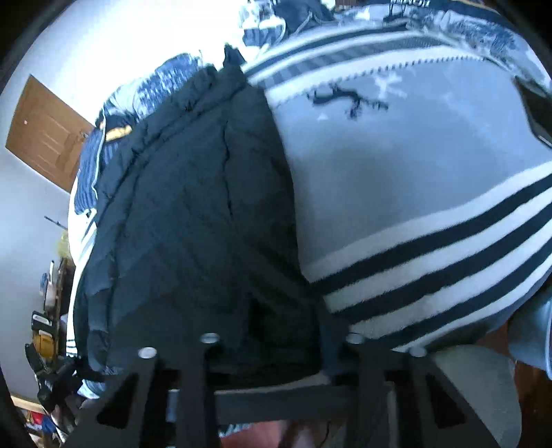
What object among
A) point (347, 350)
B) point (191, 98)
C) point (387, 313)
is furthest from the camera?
point (191, 98)

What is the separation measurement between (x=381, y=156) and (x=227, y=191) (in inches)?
5.62

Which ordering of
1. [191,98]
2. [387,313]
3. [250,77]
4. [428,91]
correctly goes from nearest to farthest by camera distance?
[387,313]
[428,91]
[191,98]
[250,77]

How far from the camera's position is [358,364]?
6.5 cm

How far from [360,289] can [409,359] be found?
6.5 centimetres

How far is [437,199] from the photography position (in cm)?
12.1

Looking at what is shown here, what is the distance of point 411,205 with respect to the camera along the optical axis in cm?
13.0

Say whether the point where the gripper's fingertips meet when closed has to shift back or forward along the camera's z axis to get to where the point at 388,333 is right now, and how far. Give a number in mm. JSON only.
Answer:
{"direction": "back", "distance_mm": 23}

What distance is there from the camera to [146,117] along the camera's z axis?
1.217 feet

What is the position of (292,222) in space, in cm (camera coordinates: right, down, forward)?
(1.1, -1.4, 16.3)

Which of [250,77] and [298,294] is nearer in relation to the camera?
[298,294]

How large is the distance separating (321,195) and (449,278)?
0.117 m

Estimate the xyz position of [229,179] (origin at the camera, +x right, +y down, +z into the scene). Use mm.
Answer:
(-47, -60, 196)

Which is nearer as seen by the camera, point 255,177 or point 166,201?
point 255,177

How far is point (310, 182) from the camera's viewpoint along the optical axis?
0.176 meters

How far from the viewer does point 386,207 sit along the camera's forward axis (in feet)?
0.452

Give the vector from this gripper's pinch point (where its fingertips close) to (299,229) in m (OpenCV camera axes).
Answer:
(0.016, -0.045, 0.033)

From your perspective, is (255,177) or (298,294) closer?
(298,294)

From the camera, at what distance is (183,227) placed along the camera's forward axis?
197 mm

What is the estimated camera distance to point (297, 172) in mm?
187

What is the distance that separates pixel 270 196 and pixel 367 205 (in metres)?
0.076

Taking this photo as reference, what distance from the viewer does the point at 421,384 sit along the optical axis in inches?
1.85

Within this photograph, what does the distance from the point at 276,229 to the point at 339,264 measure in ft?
0.171

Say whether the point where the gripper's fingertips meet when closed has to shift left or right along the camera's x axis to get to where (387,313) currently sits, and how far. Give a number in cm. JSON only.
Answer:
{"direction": "right", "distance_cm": 6.5}

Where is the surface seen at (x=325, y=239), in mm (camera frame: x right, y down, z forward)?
(34, -1, 149)

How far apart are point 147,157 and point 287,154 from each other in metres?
0.299

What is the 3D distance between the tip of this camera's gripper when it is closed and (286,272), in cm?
1.9
